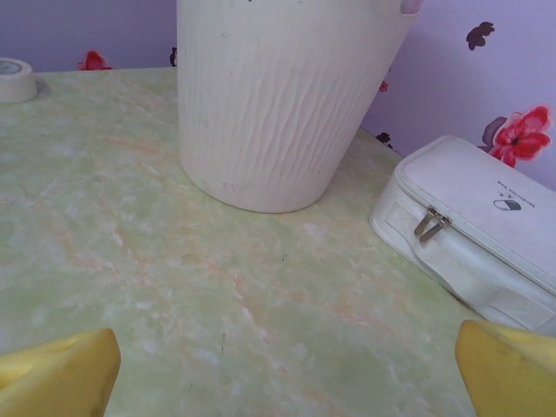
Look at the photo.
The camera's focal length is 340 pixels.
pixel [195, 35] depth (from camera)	30.7 cm
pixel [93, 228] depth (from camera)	34.5 cm
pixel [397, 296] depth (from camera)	37.9 cm
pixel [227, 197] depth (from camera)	41.4 cm
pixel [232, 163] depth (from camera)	38.0 cm
